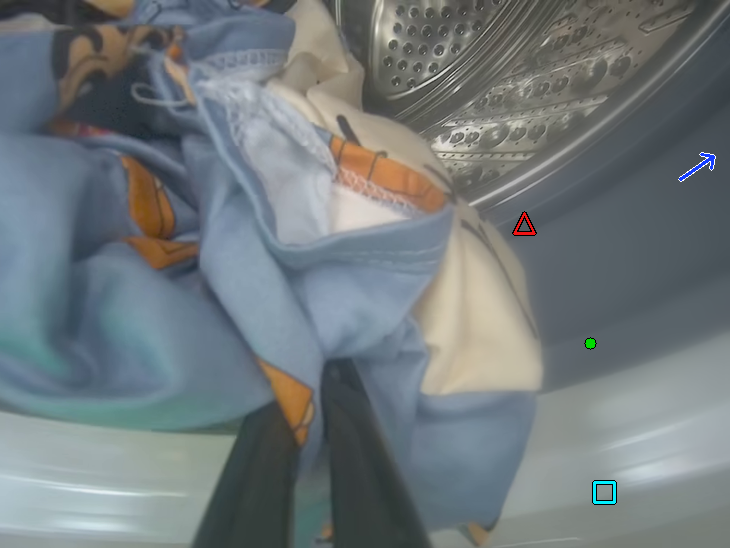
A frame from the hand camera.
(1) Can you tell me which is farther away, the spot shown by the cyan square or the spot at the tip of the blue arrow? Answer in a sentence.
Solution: It's the spot shown by the cyan square.
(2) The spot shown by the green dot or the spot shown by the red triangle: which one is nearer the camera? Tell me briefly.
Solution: The spot shown by the green dot, I think.
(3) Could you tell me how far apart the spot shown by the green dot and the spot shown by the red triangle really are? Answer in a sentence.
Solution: I'd say 0.054m.
